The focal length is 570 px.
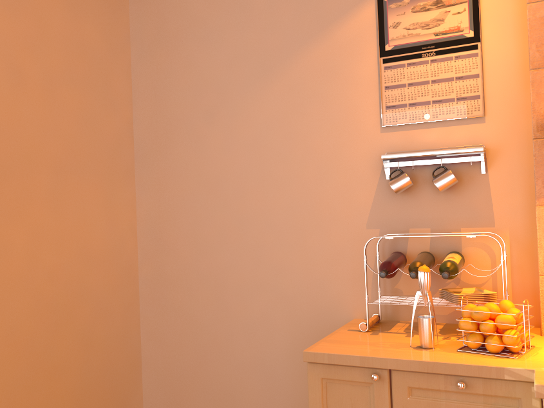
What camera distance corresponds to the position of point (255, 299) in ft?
9.10

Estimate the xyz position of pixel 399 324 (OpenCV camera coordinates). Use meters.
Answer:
(0.53, 0.50, 2.41)

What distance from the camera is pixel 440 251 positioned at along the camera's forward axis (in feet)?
7.91

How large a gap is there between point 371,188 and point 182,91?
112 centimetres

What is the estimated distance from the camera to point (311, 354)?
6.53 ft

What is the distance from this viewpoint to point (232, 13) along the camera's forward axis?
2823 mm

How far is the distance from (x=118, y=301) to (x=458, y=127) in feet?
6.03

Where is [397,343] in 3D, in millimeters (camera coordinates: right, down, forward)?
(452, 503, 2072)

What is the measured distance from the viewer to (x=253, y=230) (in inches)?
109

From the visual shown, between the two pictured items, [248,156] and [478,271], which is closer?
[478,271]

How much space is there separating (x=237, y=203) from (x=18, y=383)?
4.09 feet

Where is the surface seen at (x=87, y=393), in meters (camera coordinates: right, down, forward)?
(-0.88, 0.90, 2.69)

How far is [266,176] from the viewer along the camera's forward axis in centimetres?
275

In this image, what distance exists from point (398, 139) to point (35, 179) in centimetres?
159

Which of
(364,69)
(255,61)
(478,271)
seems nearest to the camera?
(478,271)

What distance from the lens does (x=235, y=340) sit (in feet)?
9.26

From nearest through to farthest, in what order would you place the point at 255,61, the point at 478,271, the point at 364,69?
the point at 478,271 < the point at 364,69 < the point at 255,61

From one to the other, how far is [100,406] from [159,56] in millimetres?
1802

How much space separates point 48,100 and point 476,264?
1.98 m

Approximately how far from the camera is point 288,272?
270 cm

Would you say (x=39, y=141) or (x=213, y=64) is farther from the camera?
(x=213, y=64)

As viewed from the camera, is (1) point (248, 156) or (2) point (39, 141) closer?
(2) point (39, 141)

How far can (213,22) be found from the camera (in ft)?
9.41
